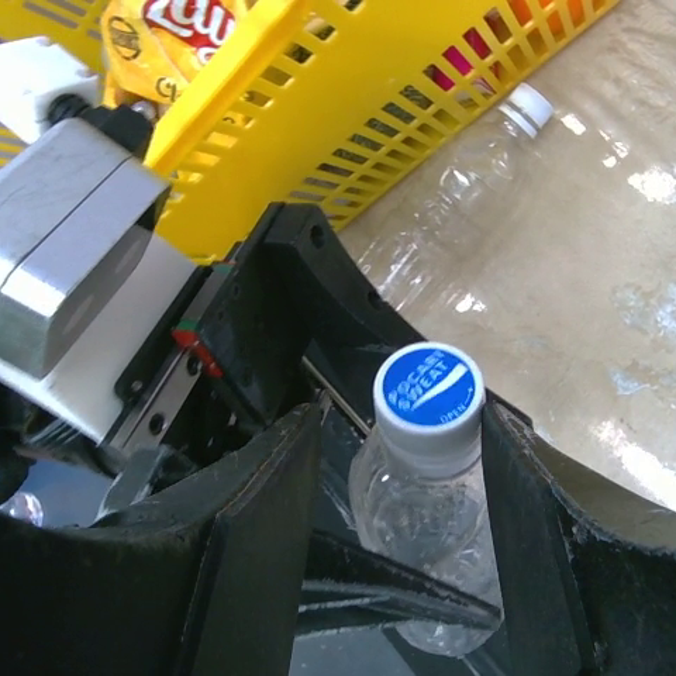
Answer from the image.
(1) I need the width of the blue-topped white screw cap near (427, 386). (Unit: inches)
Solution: 1.1 inches
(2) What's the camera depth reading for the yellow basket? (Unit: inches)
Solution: 12.0 inches
